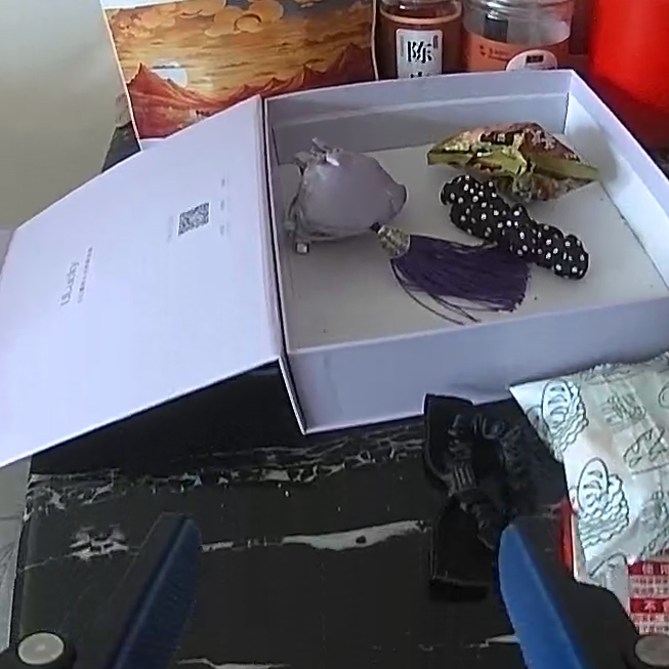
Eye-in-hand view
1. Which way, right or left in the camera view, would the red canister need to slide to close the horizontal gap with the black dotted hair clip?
left
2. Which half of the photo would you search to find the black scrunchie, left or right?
right
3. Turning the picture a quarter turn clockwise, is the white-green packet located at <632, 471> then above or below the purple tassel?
below
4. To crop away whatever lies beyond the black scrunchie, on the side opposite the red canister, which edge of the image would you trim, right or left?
left
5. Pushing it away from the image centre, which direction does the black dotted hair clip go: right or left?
right
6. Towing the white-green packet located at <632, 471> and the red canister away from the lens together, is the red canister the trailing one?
no
